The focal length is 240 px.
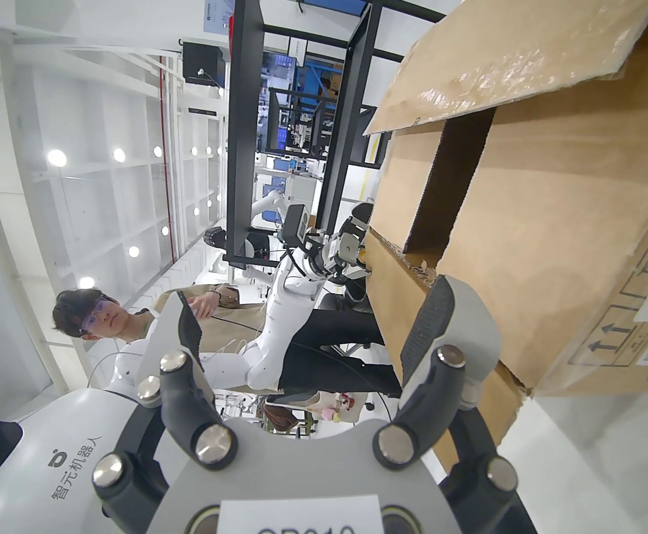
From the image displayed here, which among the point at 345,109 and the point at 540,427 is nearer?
the point at 540,427

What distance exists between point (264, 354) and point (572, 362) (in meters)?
0.661

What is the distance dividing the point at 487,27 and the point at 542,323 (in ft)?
0.647

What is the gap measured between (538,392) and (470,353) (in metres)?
0.078

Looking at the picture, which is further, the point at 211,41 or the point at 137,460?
the point at 211,41

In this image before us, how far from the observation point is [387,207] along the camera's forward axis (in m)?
0.339

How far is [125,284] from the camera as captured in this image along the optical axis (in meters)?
4.133

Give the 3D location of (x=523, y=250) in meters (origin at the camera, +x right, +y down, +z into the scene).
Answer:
(0.110, -0.008, 0.129)

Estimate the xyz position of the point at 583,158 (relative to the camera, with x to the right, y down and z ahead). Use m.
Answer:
(0.120, -0.049, 0.101)

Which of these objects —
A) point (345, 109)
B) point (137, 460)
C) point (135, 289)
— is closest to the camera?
point (137, 460)

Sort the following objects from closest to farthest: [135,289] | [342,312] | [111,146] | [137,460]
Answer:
[137,460], [342,312], [111,146], [135,289]

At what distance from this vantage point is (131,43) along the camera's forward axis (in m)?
2.209

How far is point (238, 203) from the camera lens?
779 mm

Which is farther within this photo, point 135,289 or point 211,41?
point 135,289

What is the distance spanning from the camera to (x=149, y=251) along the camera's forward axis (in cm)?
447.0

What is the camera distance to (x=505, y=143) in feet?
0.488

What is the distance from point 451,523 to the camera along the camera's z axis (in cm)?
4.6

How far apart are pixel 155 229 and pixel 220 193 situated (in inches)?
60.11

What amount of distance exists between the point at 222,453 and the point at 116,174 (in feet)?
15.907

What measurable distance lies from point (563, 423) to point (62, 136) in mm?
4496

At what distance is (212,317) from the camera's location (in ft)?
2.975

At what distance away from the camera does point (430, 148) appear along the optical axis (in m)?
0.250

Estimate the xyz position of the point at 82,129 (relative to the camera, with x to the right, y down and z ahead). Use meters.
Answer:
(-3.070, -1.754, 2.919)
